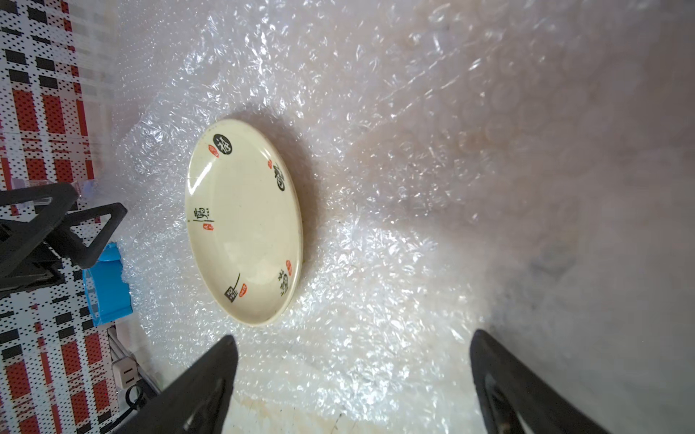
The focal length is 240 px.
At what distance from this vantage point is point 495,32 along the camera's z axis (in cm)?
10.0

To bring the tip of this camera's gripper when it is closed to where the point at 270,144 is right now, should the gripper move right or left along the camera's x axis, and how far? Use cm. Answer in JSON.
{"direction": "left", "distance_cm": 5.2}

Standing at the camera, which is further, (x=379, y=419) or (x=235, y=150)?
(x=235, y=150)

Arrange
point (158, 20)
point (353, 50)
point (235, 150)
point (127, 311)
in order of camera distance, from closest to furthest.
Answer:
point (353, 50)
point (235, 150)
point (158, 20)
point (127, 311)

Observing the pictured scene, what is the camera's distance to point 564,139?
0.092 m

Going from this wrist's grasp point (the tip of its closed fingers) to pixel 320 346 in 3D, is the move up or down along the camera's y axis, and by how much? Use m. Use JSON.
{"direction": "down", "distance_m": 0.040}

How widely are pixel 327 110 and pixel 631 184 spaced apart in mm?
138

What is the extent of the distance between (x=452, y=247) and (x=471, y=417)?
0.083m

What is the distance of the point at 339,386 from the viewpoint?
172 millimetres

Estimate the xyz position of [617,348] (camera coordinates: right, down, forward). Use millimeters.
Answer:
(101, 47, 91)

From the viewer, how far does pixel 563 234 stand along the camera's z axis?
0.315ft

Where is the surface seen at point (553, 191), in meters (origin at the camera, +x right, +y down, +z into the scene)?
(0.080, -0.008, 0.096)

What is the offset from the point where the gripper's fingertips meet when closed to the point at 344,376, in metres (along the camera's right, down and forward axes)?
(-0.004, 0.055, 0.073)

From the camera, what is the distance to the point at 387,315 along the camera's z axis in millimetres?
144

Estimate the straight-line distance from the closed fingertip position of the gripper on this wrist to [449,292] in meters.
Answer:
0.059

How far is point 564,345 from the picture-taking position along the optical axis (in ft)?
0.328

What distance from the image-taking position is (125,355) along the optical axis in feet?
1.689

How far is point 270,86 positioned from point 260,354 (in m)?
0.212

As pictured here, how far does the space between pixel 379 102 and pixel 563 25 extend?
7.5cm

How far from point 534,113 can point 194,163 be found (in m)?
0.244

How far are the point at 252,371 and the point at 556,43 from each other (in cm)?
30.0

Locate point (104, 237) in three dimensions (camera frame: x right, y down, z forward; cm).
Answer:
(-30.4, 2.8, 30.2)

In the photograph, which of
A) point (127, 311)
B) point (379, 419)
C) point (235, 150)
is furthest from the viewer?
point (127, 311)

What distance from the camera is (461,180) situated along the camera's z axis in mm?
113

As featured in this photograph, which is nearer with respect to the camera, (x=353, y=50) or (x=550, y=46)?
(x=550, y=46)

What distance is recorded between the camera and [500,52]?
0.100 metres

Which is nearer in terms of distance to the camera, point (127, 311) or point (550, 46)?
point (550, 46)
